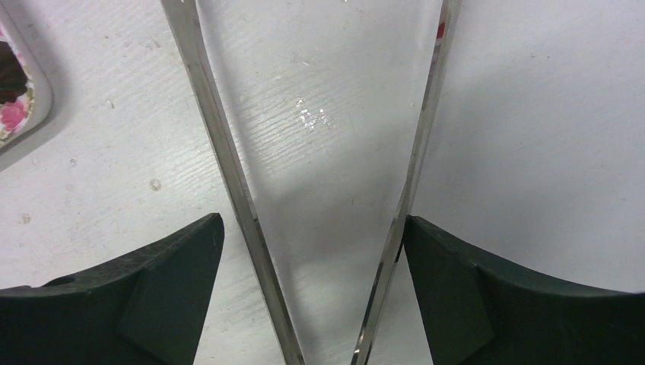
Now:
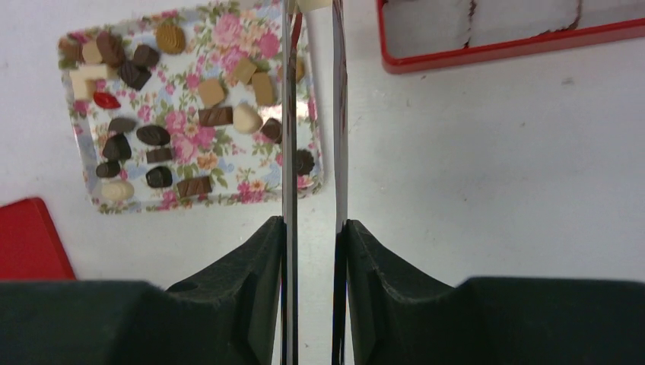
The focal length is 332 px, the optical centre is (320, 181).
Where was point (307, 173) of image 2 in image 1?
[21, 89]
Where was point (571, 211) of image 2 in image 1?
out of view
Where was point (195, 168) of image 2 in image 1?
out of view
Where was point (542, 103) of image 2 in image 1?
out of view
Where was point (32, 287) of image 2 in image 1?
on the gripper
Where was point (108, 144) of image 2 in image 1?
out of view
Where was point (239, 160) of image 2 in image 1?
out of view
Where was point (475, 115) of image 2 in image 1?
out of view
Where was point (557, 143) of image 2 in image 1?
out of view
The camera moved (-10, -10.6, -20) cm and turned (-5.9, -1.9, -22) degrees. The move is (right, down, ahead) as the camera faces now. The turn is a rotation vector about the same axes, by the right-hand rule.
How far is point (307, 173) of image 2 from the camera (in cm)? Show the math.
Match in image 1: (21, 89)
Lens distortion: small
Corrected for the turn = (21, 89) rotated by (5.9, 1.9, 22) degrees = (89, -53)
Disparity in y = -53 - 173 = -226 px
Pixels from centre = -53 - 181 = -234 px
Depth = (focal length × move down - pixels from centre × move ahead) / disparity = (332 × (-10.6) - (-234) × (-20)) / (-226) = (-3519.2 - 4680) / (-226) = -8199.2 / (-226) = 36.3 cm
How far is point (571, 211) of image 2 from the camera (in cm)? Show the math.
Match in image 1: out of view, so can't triangulate
Estimated depth ≈ 32.3 cm
